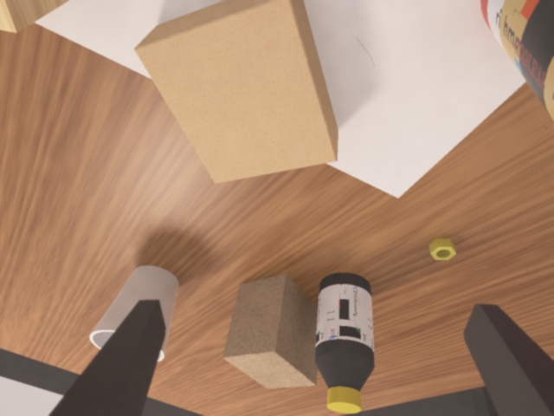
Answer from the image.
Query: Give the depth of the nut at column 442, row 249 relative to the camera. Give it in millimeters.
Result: 331 millimeters
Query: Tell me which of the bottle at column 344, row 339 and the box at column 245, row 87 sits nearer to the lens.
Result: The box
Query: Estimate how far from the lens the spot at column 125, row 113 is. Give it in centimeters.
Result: 28 centimeters
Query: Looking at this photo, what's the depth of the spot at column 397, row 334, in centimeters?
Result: 48 centimeters
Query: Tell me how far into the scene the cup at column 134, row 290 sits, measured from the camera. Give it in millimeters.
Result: 409 millimeters
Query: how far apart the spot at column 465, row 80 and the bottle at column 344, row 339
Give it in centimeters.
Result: 24 centimeters
